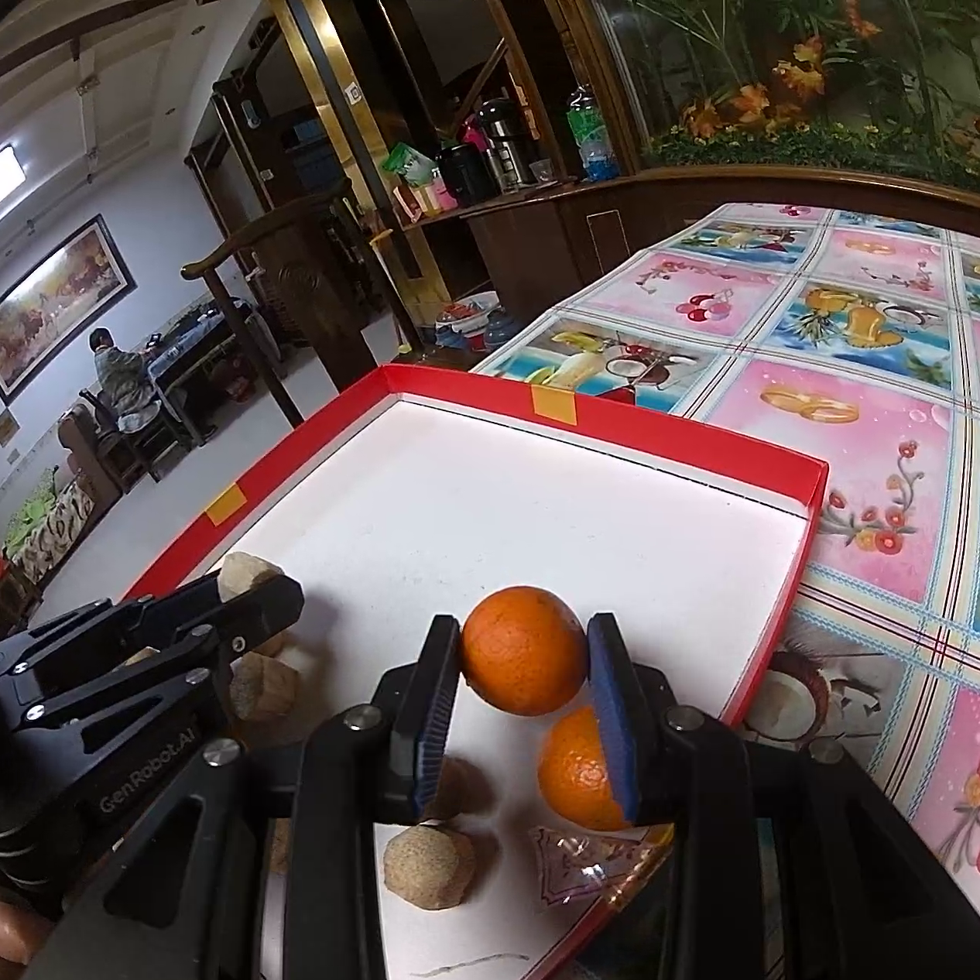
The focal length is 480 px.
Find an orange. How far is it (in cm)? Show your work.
Pixel: (522, 641)
Edges: (463, 651), (586, 651)
Span in the image = 586 - 463 = 123 px
Physical span ≈ 2.9 cm
Distance from the camera = focal length · physical span / span in the image = 480 · 2.9 / 123 = 11.3 cm
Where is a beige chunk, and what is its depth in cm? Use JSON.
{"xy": [428, 861], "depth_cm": 9.7}
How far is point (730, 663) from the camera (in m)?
0.129
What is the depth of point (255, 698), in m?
0.141
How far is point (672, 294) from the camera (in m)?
0.325
